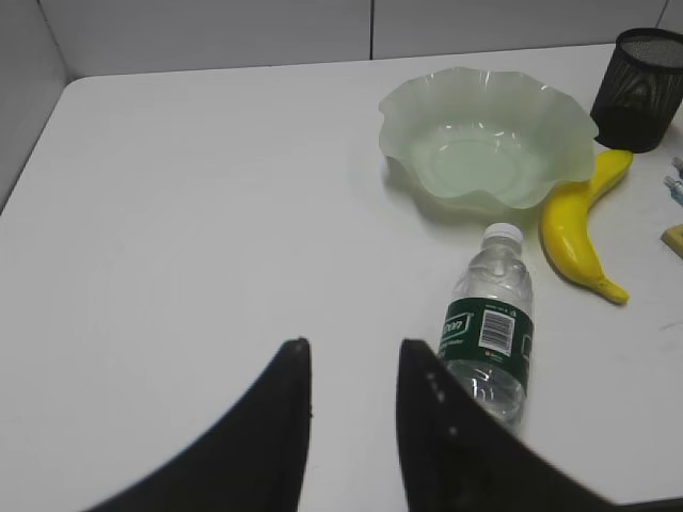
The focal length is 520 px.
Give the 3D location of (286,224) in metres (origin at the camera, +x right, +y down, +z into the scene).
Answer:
(-0.053, -0.012, 0.497)

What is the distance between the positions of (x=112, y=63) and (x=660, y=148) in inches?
25.95

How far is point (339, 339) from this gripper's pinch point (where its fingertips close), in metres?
0.292

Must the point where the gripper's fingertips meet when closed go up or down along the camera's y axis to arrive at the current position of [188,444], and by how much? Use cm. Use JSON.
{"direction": "down", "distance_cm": 10.4}

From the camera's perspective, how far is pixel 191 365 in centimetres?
39.6

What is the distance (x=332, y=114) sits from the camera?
2.042ft

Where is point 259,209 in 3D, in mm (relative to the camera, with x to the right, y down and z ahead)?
(-80, -27, 512)

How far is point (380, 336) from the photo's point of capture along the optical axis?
0.410 meters

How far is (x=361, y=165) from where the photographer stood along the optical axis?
556 mm

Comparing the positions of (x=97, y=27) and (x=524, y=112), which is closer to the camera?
(x=524, y=112)

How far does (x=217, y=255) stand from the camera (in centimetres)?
47.1

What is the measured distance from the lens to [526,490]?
65mm

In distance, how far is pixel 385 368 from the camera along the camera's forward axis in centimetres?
39.0

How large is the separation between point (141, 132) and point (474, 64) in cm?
42.8

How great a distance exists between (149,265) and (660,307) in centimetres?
42.8

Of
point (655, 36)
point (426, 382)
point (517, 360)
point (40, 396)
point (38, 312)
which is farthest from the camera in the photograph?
point (655, 36)

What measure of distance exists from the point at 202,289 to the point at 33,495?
0.180m

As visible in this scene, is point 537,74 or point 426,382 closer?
point 426,382

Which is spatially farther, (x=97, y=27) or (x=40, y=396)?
(x=97, y=27)

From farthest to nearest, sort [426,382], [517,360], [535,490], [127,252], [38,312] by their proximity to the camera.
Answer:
[127,252] → [38,312] → [517,360] → [426,382] → [535,490]

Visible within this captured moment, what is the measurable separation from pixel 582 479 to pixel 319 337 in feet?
0.656

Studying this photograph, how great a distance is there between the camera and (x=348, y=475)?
0.340 m

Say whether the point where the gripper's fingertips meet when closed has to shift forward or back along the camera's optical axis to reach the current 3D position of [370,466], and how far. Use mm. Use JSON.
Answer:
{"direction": "forward", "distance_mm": 223}

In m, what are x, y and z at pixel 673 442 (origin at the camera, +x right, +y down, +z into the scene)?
(0.221, 0.136, 0.351)

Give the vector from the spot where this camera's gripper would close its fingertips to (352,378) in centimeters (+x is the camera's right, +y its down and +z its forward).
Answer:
(0.5, 6.8, 26.6)

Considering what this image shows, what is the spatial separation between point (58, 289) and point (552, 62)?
634 millimetres

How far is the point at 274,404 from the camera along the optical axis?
0.088m
